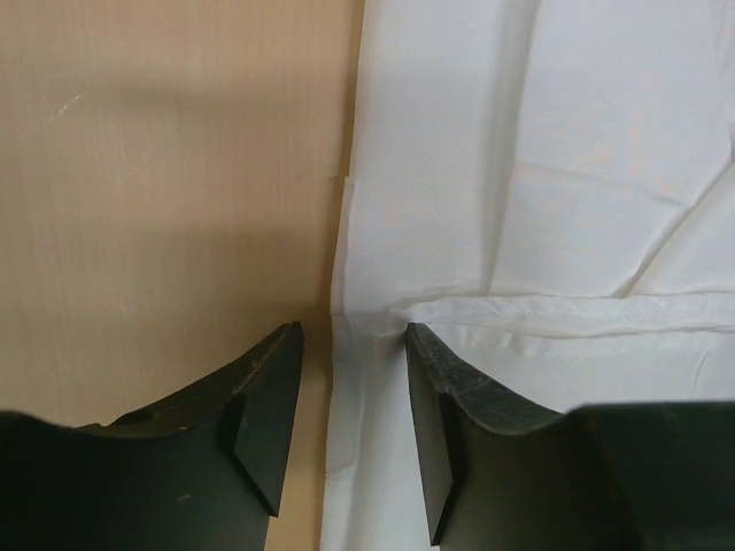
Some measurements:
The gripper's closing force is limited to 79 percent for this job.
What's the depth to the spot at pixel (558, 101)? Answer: Approx. 0.137 metres.
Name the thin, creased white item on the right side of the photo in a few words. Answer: A piece of white fabric
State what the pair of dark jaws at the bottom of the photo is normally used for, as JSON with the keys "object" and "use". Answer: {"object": "gripper jaws", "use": "grasping and holding things"}
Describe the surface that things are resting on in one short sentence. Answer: Things are resting on a smooth, light brown surface that looks like wood.
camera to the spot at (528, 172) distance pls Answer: Approx. 0.143 metres.
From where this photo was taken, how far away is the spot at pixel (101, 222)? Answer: Approx. 0.126 metres.
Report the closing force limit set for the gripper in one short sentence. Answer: The gripper's closing force is limited to 79 percent.
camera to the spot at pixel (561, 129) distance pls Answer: Approx. 0.141 metres.
